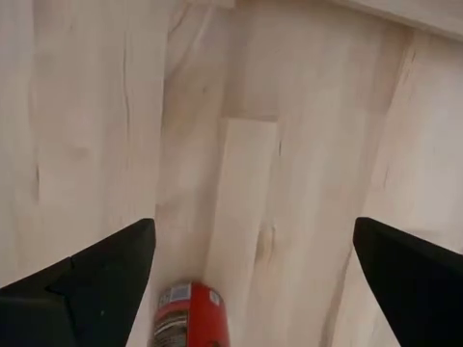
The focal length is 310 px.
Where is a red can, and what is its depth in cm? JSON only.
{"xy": [191, 314], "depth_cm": 23.7}
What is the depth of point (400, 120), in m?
0.263
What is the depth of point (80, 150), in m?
0.239
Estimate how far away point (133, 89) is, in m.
0.231
